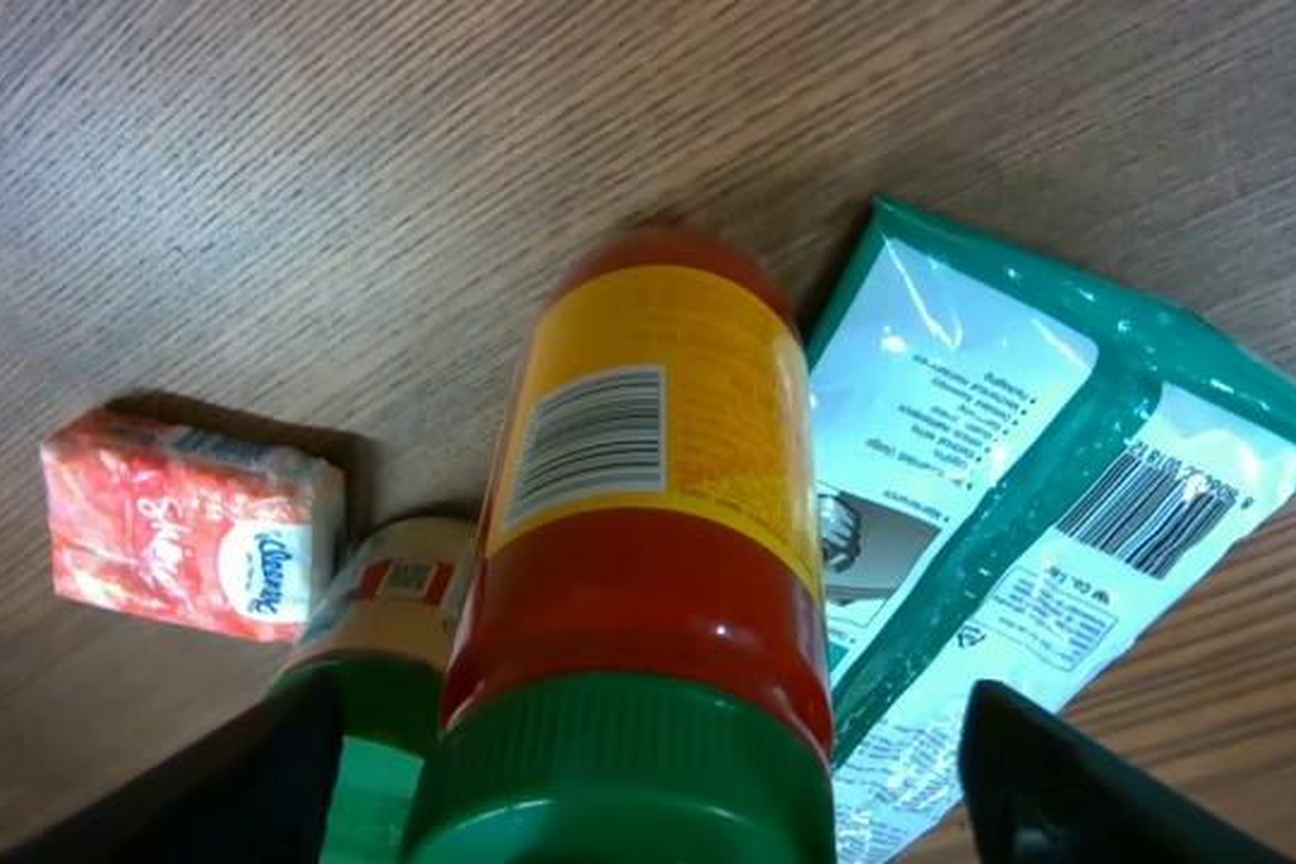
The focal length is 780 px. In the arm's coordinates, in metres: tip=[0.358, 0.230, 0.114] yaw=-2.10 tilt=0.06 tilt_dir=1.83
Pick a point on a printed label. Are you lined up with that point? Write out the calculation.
Printed label: at (661, 418)
Going straight down, the gripper lands at: (674, 347)
Error right in the picture ≈ 0.000 m
Error up in the picture ≈ 0.029 m, after correcting for the viewing angle (in raw pixels, the point is below the landing spot)
Picture right, in the arm's axes = (cos(yaw), sin(yaw)) = (cos(-2.10), sin(-2.10)) = (-0.505, -0.863)
Picture up, in the arm's axes = (-sin(yaw), cos(yaw)) = (0.863, -0.505)
Move = error right × picture right + error up × picture up = 0.000 × (-0.505, -0.863) + 0.029 × (0.863, -0.505) = (0.025, -0.015) m
New position = tip + move = (0.358, 0.230) + (0.025, -0.015) = (0.383, 0.215) m
Distance to move = √(0.025² + (-0.015)²) = 0.029 m
Lined up (within 0.02 m)? 0.029 ≥ 0.02, so no
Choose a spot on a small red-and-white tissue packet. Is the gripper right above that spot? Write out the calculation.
Small red-and-white tissue packet: at (195, 514)
Going straight down, the gripper lands at: (674, 347)
Error right in the picture ≈ -0.128 m
Error up in the picture ≈ -0.041 m
Picture right, in the arm's axes = (cos(yaw), sin(yaw)) = (cos(-2.10), sin(-2.10)) = (-0.505, -0.863)
Picture up, in the arm's axes = (-sin(yaw), cos(yaw)) = (0.863, -0.505)
Move = error right × picture right + error up × picture up = -0.128 × (-0.505, -0.863) + (-0.041) × (0.863, -0.505) = (0.029, 0.131) m
New position = tip + move = (0.358, 0.230) + (0.029, 0.131) = (0.387, 0.361) m
Distance to move = √(0.029² + 0.131²) = 0.134 m
Lined up (within 0.02 m)? 0.134 ≥ 0.02, so no
